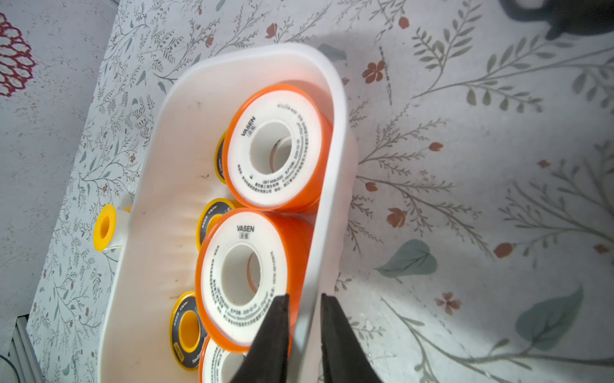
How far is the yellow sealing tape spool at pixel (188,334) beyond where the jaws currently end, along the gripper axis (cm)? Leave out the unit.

4.7

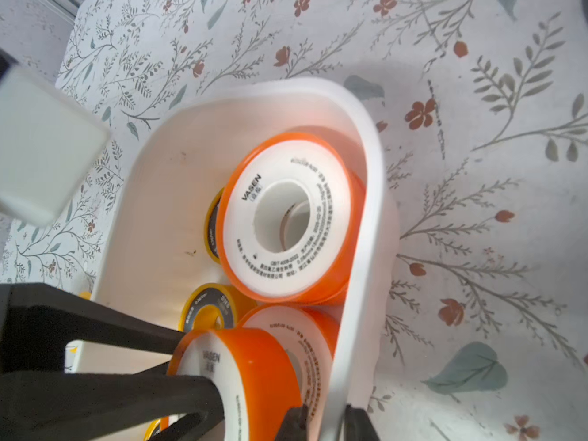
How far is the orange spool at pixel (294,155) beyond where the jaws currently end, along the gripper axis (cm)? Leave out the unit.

7.5

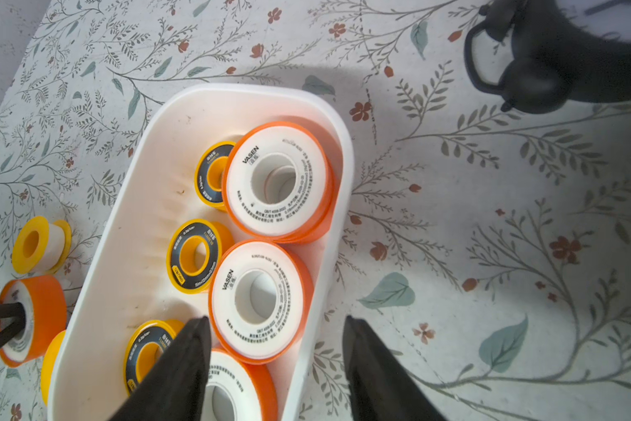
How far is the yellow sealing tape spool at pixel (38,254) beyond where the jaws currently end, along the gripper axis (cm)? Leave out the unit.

16.5

